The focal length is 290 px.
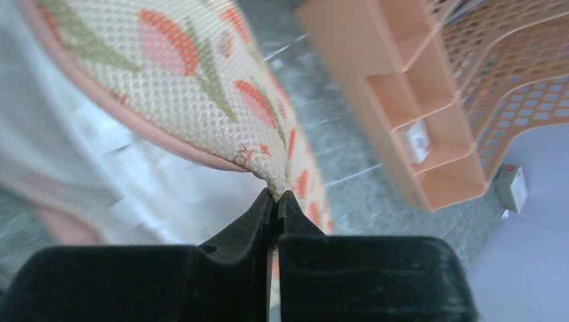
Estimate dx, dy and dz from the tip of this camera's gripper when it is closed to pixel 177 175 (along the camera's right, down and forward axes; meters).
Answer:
(-0.080, -0.007, 0.073)

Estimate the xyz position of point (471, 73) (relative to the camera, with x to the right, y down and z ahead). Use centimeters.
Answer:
(20.3, -9.6, 32.3)

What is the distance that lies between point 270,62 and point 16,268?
0.243 meters

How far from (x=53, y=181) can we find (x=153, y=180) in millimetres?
60

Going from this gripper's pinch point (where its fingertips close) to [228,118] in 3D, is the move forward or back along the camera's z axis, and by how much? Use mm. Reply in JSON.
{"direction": "back", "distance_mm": 20}

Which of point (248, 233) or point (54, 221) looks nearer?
point (248, 233)

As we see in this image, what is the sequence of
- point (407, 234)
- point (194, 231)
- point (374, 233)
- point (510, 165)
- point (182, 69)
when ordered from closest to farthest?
point (182, 69), point (194, 231), point (374, 233), point (407, 234), point (510, 165)

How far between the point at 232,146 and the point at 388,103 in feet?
0.812

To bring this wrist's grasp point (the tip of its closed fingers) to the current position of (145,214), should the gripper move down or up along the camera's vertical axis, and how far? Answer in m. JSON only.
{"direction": "down", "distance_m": 0.021}

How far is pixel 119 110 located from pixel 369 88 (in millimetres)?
245

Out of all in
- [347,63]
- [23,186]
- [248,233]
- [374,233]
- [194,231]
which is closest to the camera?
[248,233]

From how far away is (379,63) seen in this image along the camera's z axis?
257 mm

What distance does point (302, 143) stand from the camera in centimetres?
27.3

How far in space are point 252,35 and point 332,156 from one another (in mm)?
157

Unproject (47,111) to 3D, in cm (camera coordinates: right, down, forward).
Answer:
(-15.2, -3.0, 18.0)

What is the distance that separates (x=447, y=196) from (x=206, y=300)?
0.443m

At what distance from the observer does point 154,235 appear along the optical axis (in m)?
0.219

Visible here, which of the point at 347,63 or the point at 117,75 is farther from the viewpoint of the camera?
the point at 347,63

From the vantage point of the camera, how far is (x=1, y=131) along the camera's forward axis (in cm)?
17.0

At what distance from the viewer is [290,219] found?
0.098m

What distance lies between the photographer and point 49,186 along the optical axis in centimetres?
18.8

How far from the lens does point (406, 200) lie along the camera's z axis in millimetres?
433

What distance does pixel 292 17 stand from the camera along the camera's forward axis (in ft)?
0.917

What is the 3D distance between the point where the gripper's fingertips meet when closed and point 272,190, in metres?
0.019

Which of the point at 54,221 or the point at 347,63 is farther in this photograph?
the point at 347,63

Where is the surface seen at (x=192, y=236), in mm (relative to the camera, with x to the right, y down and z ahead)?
(-79, 62, 234)

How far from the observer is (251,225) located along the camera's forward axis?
0.093 meters
